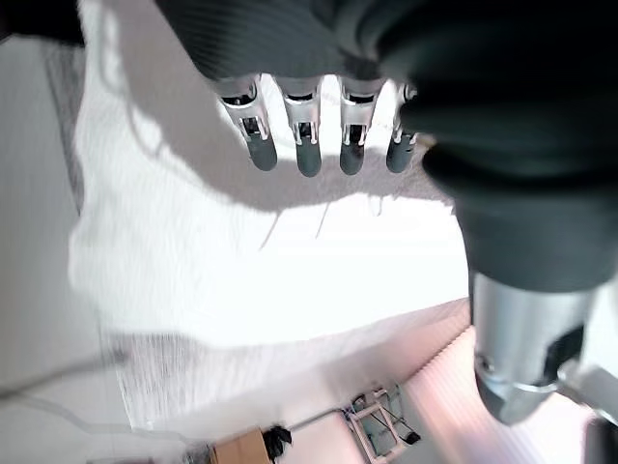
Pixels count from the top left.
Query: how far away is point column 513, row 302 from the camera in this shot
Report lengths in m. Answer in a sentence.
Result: Looking through the camera, point column 513, row 302 is about 0.088 meters away.
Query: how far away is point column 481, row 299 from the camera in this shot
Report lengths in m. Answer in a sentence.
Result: Looking through the camera, point column 481, row 299 is about 0.096 meters away.
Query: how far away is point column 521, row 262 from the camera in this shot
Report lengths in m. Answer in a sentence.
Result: Looking through the camera, point column 521, row 262 is about 0.078 meters away.
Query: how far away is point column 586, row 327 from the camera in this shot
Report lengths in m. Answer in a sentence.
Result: Looking through the camera, point column 586, row 327 is about 0.090 meters away.
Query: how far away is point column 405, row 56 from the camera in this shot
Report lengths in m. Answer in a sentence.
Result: Looking through the camera, point column 405, row 56 is about 0.061 meters away.
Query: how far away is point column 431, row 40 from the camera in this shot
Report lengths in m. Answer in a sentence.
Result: Looking through the camera, point column 431, row 40 is about 0.055 meters away.
